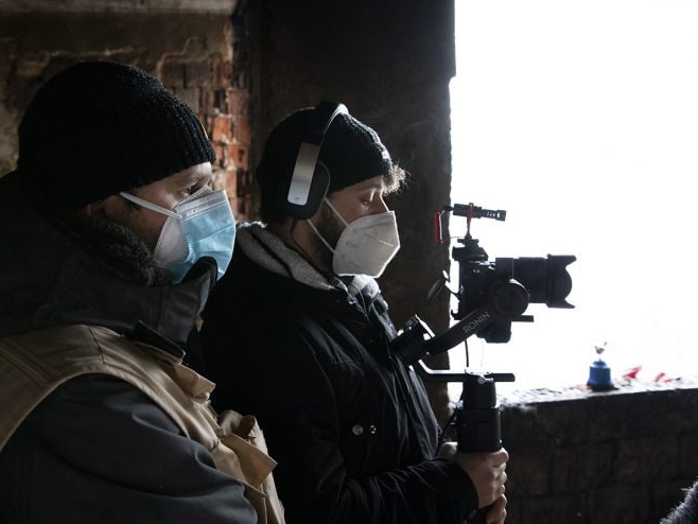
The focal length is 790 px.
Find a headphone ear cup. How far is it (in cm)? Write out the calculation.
Location: (311, 197)
Edges: (291, 215), (327, 168)
Size in the image = √((327 − 291)² + (215 − 168)²) = 59 px
Actual size ≈ 8.1 cm
Depth = focal length × actual size / size in the image = 790 × 8.1 / 59 = 108.5 cm
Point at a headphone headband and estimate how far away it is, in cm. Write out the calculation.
Location: (309, 163)
Edges: (297, 217), (328, 102)
Size in the image = √((328 − 297)² + (217 − 102)²) = 119 px
Actual size ≈ 15.9 cm
Depth = focal length × actual size / size in the image = 790 × 15.9 / 119 = 105.6 cm
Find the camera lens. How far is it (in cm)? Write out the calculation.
Location: (545, 279)
Edges: (498, 259), (573, 306)
Size in the image = √((573 − 498)² + (306 − 259)²) = 89 px
Actual size ≈ 11.8 cm
Depth = focal length × actual size / size in the image = 790 × 11.8 / 89 = 104.7 cm
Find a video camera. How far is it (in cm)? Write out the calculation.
Location: (486, 321)
Edges: (470, 522), (505, 213)
Size in the image = √((505 − 470)² + (522 − 213)²) = 311 px
Actual size ≈ 41.1 cm
Depth = focal length × actual size / size in the image = 790 × 41.1 / 311 = 104.4 cm
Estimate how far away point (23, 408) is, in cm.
68.5
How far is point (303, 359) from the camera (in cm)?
96.7
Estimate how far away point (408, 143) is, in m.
1.440
